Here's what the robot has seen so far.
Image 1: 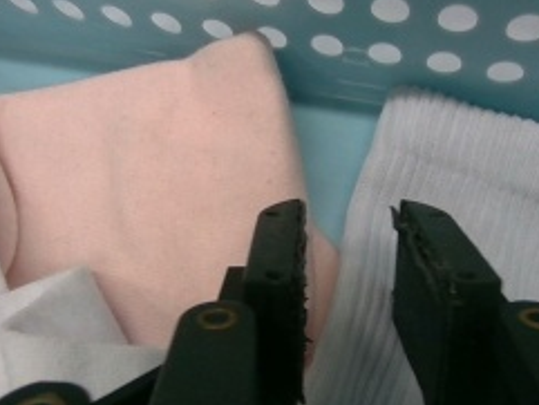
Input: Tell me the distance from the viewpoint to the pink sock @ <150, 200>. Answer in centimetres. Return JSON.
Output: {"answer_cm": 12.6}
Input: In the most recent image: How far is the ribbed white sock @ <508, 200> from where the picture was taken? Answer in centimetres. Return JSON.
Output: {"answer_cm": 11.7}
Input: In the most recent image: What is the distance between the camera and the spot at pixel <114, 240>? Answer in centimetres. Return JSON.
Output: {"answer_cm": 12.6}
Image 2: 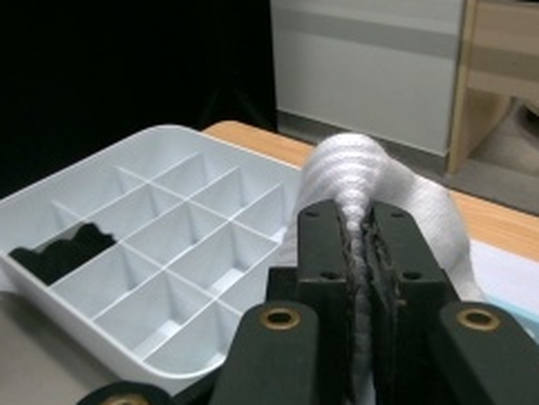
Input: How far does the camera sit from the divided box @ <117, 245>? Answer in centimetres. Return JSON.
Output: {"answer_cm": 44.4}
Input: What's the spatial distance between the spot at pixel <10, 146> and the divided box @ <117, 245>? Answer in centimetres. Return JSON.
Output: {"answer_cm": 84.4}
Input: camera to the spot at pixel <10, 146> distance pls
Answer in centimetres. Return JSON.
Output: {"answer_cm": 114.2}
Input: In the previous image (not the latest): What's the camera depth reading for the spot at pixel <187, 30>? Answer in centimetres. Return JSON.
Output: {"answer_cm": 13.5}
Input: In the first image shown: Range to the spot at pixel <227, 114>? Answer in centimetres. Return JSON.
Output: {"answer_cm": 12.3}
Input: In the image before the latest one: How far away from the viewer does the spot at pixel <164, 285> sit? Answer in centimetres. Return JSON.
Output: {"answer_cm": 11.9}
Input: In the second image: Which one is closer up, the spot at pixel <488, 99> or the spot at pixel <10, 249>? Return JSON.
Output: {"answer": "spot at pixel <10, 249>"}
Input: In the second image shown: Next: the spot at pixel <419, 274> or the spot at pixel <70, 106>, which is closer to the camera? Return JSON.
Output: {"answer": "spot at pixel <419, 274>"}
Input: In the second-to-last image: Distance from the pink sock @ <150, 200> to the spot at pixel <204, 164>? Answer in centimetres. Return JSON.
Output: {"answer_cm": 1.7}
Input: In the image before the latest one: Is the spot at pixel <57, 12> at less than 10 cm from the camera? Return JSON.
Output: {"answer": false}
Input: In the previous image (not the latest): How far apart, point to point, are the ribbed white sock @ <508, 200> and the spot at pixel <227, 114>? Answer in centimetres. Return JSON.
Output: {"answer_cm": 7.4}
